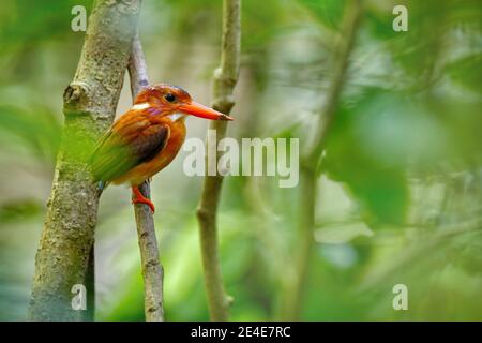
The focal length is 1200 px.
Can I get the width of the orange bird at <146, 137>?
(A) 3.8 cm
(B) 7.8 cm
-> (A) 3.8 cm
